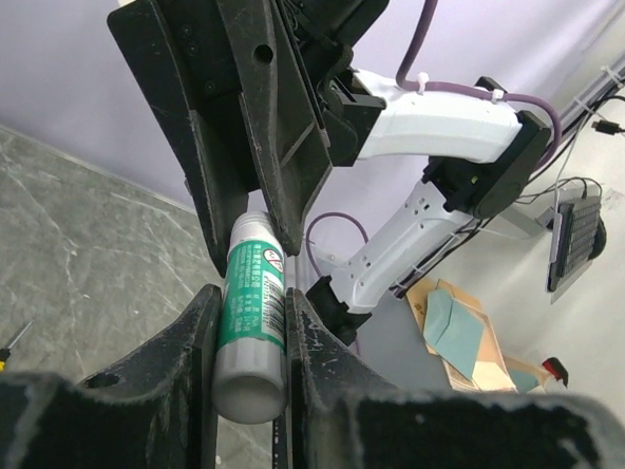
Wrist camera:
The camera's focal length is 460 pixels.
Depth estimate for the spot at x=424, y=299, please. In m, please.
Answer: 1.053 metres.
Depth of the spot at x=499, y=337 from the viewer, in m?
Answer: 1.543 metres.
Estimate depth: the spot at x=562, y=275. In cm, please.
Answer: 77.8 centimetres.
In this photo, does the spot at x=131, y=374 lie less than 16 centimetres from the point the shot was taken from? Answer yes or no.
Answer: Yes.
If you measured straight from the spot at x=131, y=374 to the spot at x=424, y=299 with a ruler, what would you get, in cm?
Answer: 102.6 centimetres.
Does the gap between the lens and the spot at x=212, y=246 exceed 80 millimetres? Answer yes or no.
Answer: Yes.
